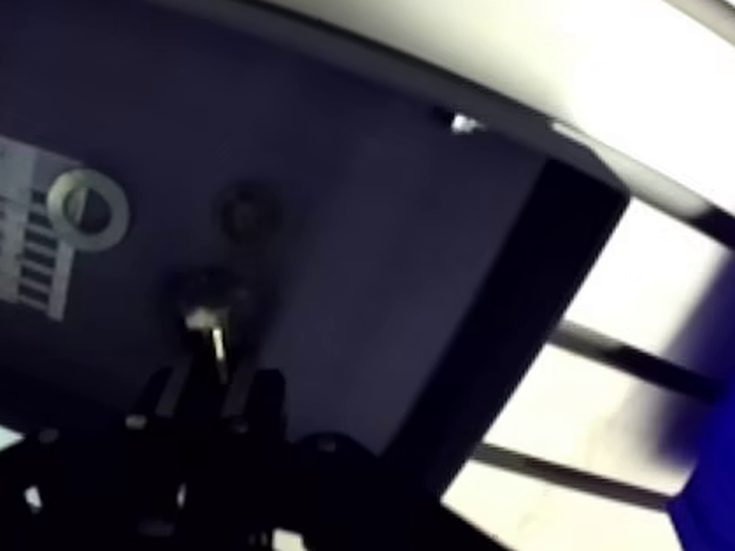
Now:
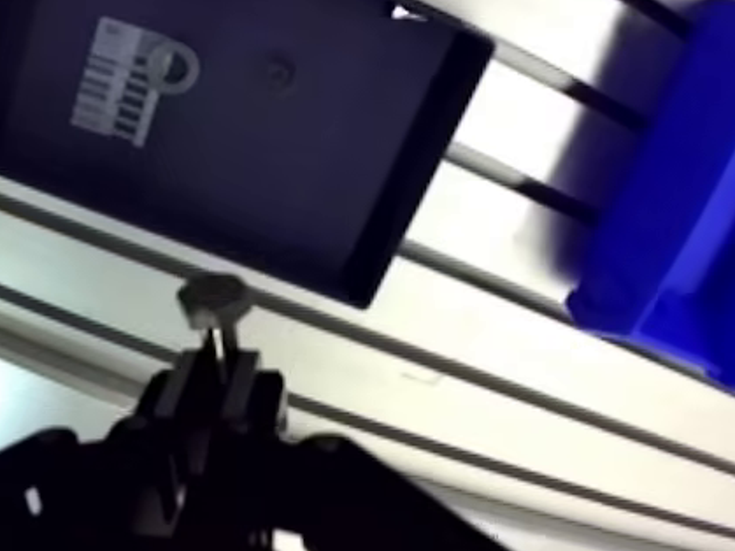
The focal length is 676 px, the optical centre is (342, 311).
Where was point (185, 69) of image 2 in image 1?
[106, 212]
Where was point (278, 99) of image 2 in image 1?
[258, 256]
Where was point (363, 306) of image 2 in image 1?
hidden
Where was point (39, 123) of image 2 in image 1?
out of view
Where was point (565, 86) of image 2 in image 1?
[698, 216]
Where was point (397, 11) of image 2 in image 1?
[458, 121]
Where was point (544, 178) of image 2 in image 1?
[656, 347]
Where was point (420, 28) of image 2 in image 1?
[492, 143]
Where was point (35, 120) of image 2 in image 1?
out of view
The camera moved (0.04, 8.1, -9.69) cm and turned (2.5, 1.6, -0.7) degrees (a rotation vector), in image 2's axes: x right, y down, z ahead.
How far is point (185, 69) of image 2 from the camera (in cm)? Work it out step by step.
Same point in image 1: (106, 212)
Lens distortion: too large to triangulate
Depth ≈ 26.1 cm
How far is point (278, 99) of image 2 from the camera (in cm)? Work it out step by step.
Same point in image 1: (258, 256)
Lens distortion: too large to triangulate
Depth ≈ 26.8 cm
